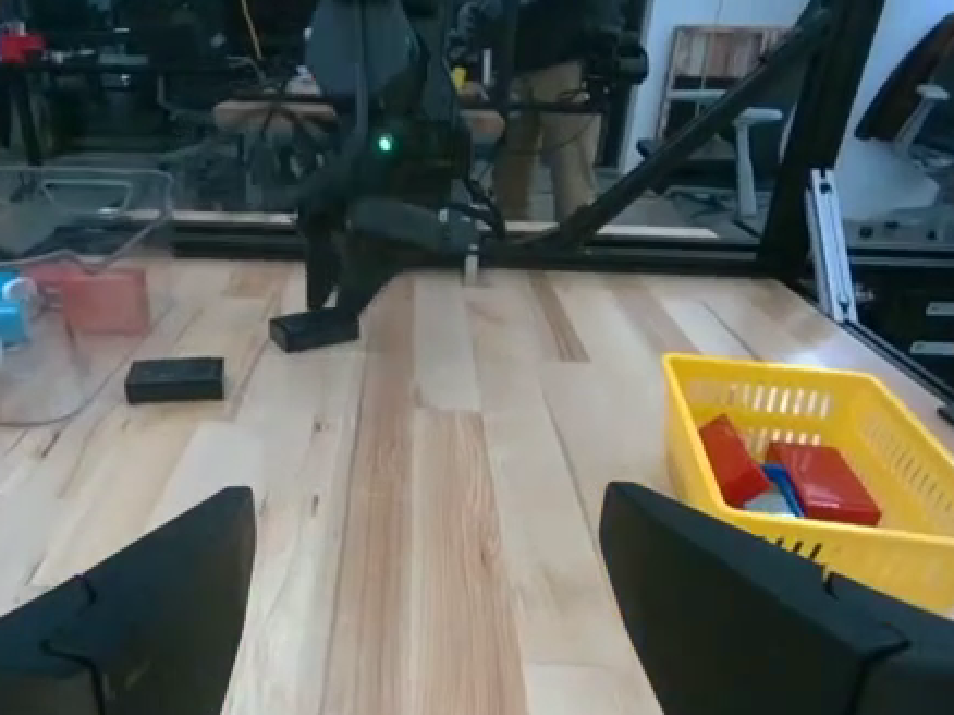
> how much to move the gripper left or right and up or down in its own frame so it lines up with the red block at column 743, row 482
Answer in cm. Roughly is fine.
right 17, down 10
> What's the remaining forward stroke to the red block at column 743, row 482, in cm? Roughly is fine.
21
